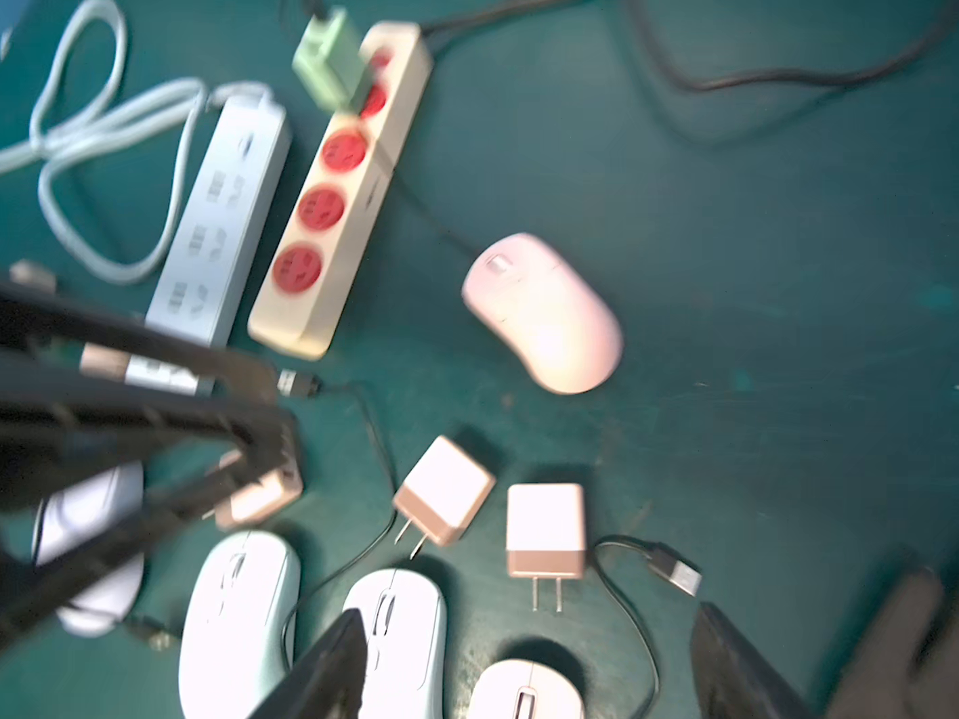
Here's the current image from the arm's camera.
1. The cream power strip located at (341,190) is the target. How far do I shift sideways and vertically to align, in millimetres?
134 millimeters left, then 57 millimeters up
2. alignment move for the green charger located at (328,60), in millimetres?
134 millimeters left, then 132 millimeters up
3. What is the vertical displacement of the white power strip located at (220,218) from the gripper axis in the tool frame, in millimetres?
39 millimeters up
4. How far does the pink mouse located at (542,314) sit to either side of the jaws, in millimetres?
8 millimeters right
5. I need to line up with the white power strip located at (220,218). How far sideways, in millimetres?
228 millimeters left
